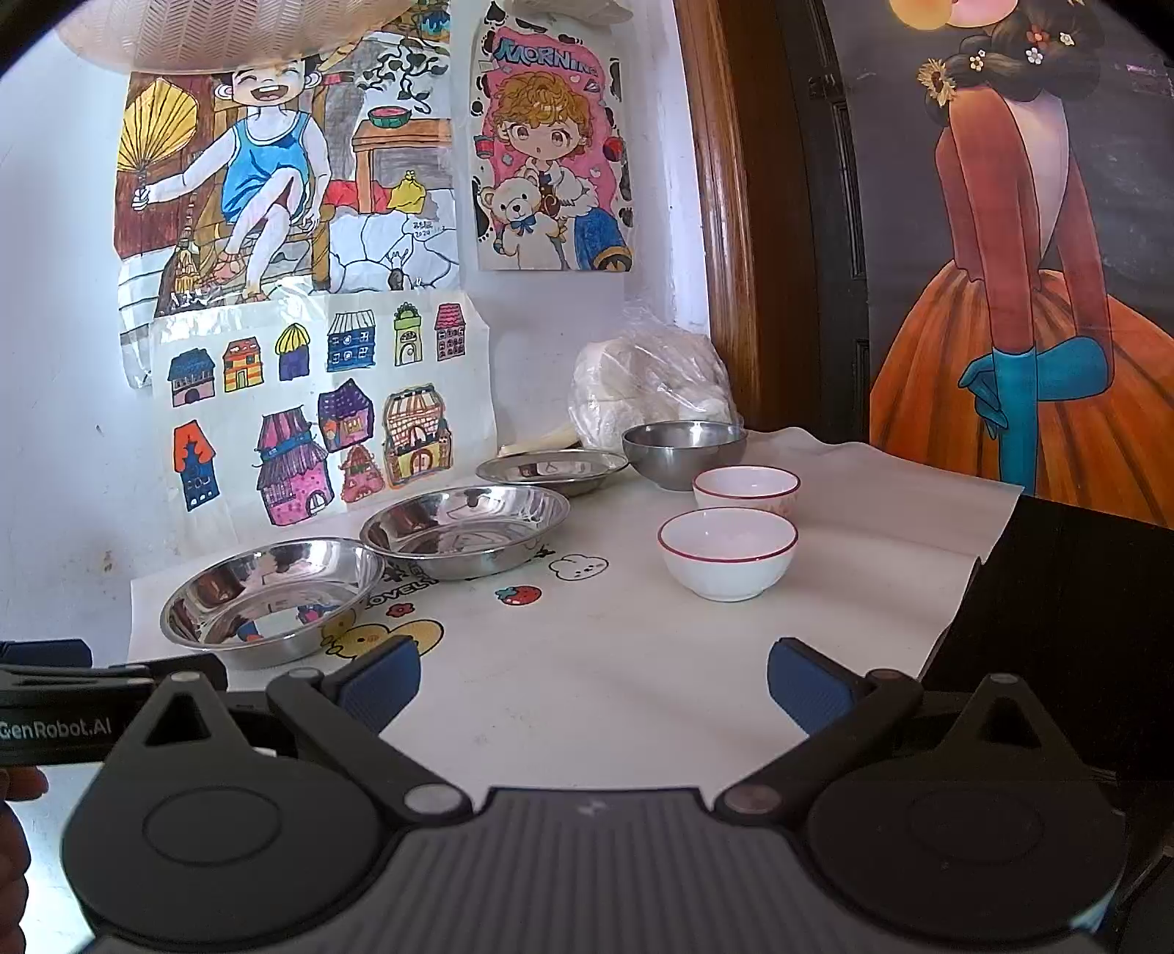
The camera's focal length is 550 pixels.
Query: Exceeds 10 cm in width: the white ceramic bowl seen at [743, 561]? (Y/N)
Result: N
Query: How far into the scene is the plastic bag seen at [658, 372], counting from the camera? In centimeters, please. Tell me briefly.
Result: I'd estimate 60.0 cm.
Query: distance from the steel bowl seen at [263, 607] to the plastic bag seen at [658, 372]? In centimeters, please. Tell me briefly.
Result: 46.7 cm or so.
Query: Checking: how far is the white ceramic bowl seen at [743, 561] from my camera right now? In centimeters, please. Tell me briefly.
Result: Roughly 29.2 cm from the viewpoint.
